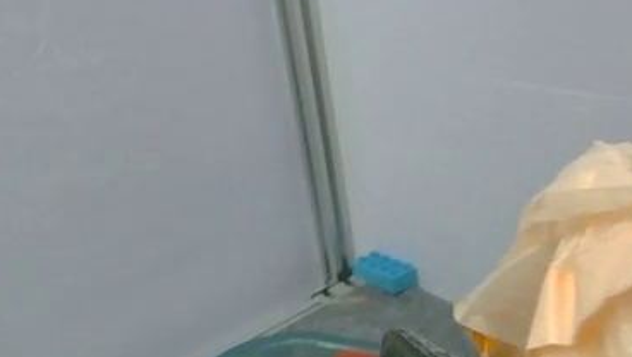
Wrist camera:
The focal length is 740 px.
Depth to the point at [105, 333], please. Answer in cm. 72.1 cm
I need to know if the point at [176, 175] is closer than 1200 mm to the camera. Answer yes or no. Yes
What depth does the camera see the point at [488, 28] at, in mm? 611 mm
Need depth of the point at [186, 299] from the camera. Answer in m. 0.773 m
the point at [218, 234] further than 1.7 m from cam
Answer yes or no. No
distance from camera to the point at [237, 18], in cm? 73.4 cm
